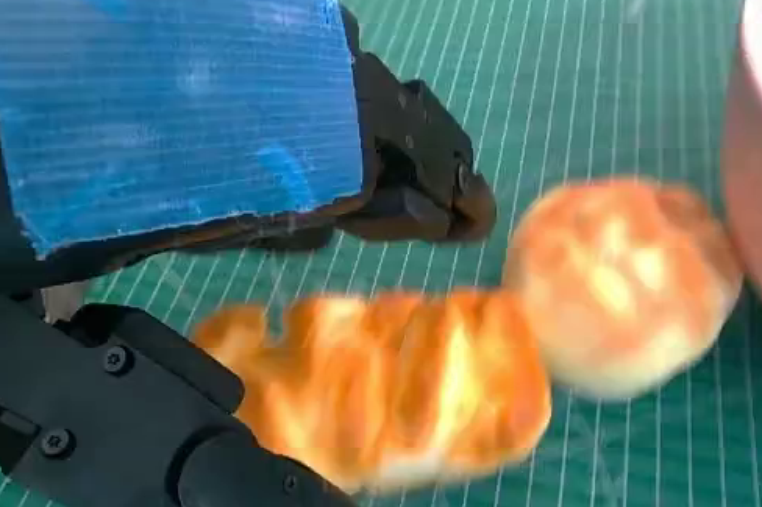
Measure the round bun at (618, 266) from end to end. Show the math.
Physical span ~ 6.9 cm
Opposite edges: (575, 184), (675, 373)
Span in pixels = sqrt((675 - 575)**2 + (373 - 184)**2) = 214 px
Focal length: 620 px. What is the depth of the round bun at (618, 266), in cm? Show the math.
Distance = focal length * physical span / span in pixels = 620 * 6.9 / 214 = 20.0 cm
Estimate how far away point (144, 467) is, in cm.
8.3
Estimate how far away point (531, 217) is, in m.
0.20
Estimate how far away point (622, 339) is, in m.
0.18
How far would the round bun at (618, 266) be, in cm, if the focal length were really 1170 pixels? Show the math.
Distance = focal length * physical span / span in pixels = 1170 * 6.9 / 214 = 37.7 cm
